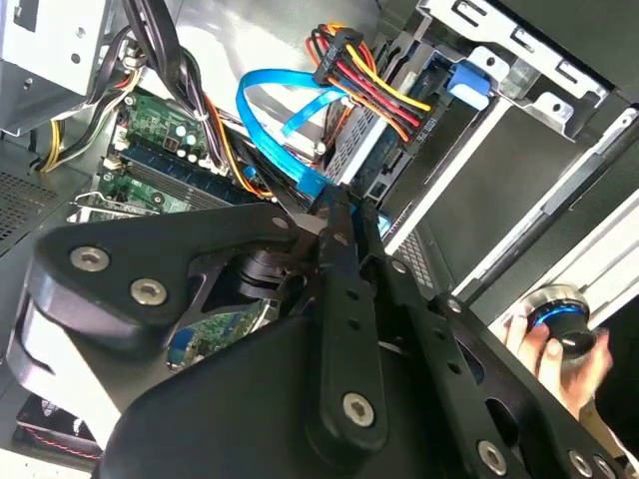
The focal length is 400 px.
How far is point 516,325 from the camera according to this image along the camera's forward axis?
0.419 m

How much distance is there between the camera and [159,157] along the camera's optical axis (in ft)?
1.022

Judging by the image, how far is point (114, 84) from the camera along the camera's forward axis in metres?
0.267

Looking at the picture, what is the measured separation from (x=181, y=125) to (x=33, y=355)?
267 millimetres

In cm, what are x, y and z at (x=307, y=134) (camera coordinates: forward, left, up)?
(32.5, 0.9, 8.5)

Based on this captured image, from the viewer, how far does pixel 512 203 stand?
8.83 inches

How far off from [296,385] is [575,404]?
48.7cm

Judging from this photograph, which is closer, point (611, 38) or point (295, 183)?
point (611, 38)

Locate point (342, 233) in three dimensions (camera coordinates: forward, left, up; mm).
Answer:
(123, -8, 1)

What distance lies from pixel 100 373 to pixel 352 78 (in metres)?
0.141

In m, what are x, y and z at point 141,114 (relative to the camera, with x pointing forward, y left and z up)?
(0.307, 0.137, 0.096)

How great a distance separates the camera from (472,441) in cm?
6.7

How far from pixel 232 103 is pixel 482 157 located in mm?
196

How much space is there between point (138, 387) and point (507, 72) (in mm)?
164

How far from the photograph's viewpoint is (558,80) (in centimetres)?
14.7

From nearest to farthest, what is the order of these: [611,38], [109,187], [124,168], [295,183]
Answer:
[611,38] → [295,183] → [124,168] → [109,187]

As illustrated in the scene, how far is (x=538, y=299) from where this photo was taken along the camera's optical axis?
0.416 metres

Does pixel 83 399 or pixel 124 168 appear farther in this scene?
pixel 124 168

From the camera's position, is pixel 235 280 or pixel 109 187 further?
pixel 109 187

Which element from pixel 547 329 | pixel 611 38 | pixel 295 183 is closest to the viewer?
pixel 611 38

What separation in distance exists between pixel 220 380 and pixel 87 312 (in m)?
0.024

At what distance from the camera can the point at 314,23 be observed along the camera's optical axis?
287mm

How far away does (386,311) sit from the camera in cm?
11.0
